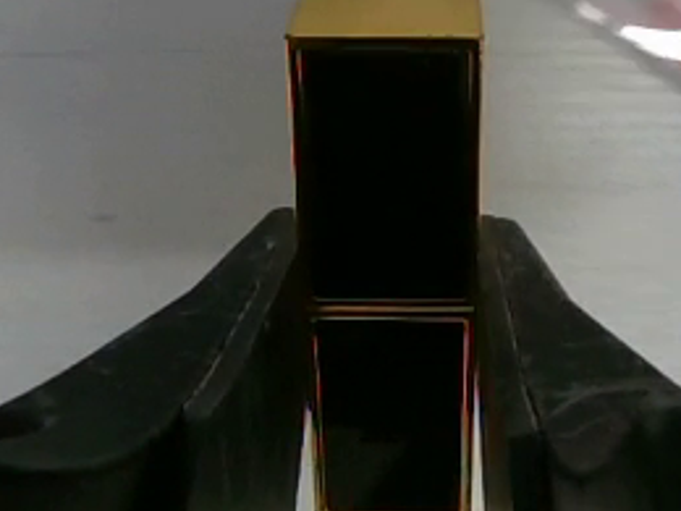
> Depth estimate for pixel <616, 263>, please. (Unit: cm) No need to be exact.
17
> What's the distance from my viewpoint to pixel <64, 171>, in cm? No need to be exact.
17
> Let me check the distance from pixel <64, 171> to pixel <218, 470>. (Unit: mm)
100
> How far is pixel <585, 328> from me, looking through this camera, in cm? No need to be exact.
10
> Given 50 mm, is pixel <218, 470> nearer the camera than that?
No.
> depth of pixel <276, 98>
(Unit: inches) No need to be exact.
6
